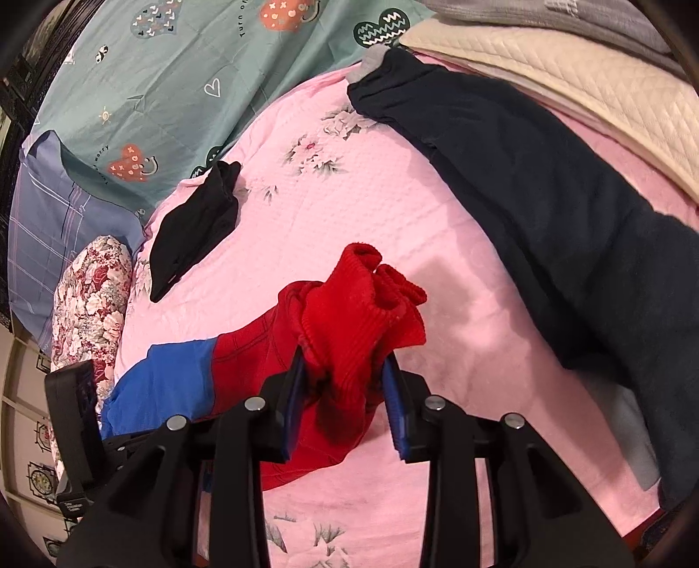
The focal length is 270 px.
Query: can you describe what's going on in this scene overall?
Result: a black two-fingered gripper is holding a piece of red and blue fabric over a pink floral bed covering. dark clothing lies nearby, with a teal heart-print cloth at the top left and a stack of folded bedding at the top right. a floral cushion-like item and a bluish plaid cloth sit along the left side.
Query: Depth estimate for the folded black garment at (197, 227), please.
Result: Maybe 40.0 cm.
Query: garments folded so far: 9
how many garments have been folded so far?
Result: 9 garments have been folded so far.
Query: Check which of the surface at (429, 428) and the point at (363, 315) is farther from the camera.
Result: The point at (363, 315), by depth.
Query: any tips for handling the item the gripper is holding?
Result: grip the soft fabric gently and lift it slowly so it doesn't snag or slip.
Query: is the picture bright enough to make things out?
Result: yes, it's well lit and the colours and fabrics are easy to make out.
